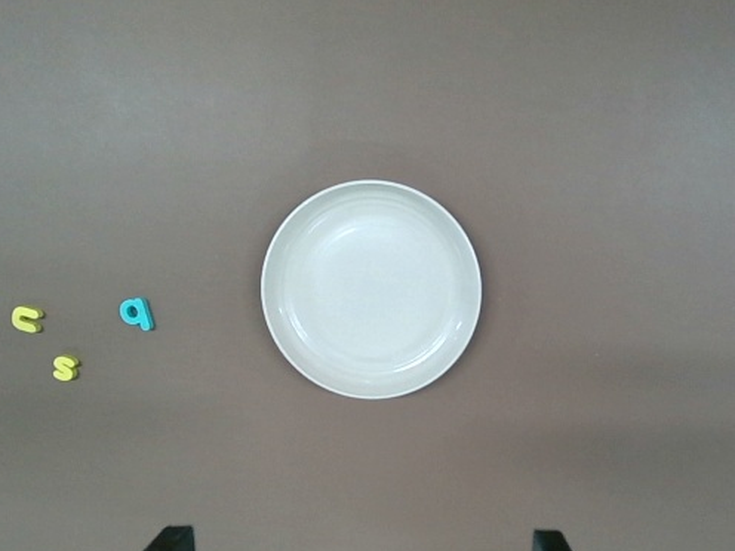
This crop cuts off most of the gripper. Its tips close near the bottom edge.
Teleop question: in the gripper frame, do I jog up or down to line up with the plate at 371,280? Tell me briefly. The gripper should go up.
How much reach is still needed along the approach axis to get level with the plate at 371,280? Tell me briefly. Around 38.1 cm forward.
